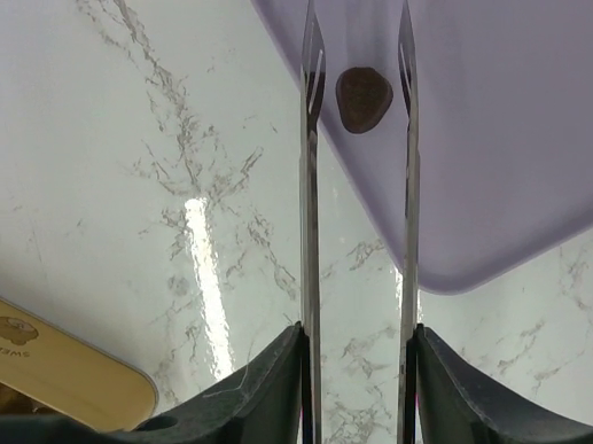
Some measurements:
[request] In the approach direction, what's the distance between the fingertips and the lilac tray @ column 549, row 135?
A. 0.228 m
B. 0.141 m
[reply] B
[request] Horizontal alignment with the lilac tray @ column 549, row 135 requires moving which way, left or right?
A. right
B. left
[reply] A
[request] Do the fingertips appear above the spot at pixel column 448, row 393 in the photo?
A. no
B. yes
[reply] B
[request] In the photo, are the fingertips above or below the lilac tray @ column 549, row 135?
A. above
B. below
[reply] B
